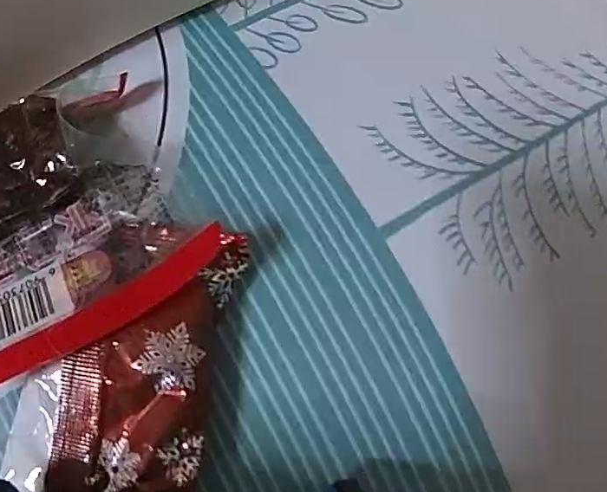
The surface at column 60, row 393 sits 0.123 m from the camera.
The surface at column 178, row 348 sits 0.128 m from the camera.
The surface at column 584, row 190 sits 0.157 m from the camera.
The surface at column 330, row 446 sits 0.133 m from the camera.
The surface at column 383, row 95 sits 0.163 m from the camera.
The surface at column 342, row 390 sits 0.138 m from the camera.
